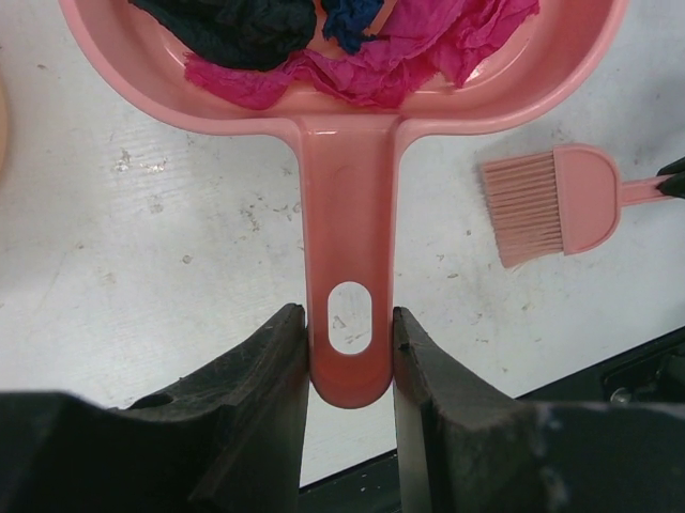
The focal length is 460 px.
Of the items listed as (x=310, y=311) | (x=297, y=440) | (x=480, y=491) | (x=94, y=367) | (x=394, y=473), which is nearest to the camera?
(x=480, y=491)

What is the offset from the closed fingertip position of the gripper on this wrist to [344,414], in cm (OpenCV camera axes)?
(0.0, 13.2, 29.2)

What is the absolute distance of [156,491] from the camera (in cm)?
4.8

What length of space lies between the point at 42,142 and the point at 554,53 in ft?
1.162

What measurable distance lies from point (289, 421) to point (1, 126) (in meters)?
0.341

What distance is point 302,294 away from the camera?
16.31 inches

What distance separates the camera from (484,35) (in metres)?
0.128

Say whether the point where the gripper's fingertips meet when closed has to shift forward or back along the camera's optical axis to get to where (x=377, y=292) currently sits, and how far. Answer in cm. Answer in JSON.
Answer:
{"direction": "back", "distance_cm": 2.1}

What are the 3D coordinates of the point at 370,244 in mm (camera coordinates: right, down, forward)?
(8, -3, 128)

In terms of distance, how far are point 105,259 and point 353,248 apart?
30.3cm

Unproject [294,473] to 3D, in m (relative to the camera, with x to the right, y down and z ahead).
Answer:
(-0.011, 0.052, 0.110)

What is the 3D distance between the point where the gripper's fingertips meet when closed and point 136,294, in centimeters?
28.2

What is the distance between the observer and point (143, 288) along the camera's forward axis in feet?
1.239

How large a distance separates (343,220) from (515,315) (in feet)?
1.327

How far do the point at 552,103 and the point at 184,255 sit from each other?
32.5 cm

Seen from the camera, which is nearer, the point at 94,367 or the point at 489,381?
the point at 94,367

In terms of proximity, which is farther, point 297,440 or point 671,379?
point 671,379

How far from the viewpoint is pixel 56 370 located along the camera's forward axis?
1.211ft

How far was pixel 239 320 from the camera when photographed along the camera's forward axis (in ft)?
1.318

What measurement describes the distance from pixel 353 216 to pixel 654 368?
57.4 centimetres

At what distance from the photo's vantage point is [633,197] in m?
0.398

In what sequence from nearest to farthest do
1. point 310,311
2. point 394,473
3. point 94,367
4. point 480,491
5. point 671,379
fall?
point 480,491 → point 310,311 → point 94,367 → point 394,473 → point 671,379

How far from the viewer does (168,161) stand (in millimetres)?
369

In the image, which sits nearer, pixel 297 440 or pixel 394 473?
pixel 297 440

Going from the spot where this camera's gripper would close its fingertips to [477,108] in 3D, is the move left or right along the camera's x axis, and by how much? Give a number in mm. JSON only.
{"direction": "right", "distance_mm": 35}

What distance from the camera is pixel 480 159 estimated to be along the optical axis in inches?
17.40

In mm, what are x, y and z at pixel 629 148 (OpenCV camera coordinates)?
(314, -119, 489)
